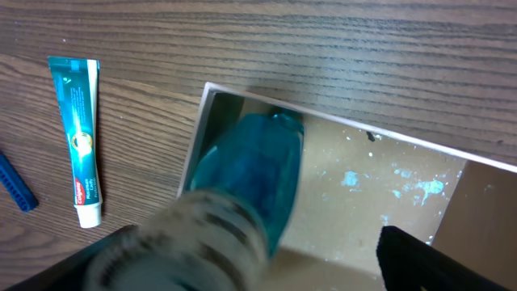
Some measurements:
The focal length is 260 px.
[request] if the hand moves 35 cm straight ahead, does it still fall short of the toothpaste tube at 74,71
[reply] no
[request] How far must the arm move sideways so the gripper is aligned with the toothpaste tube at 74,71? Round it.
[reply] left by 6 in
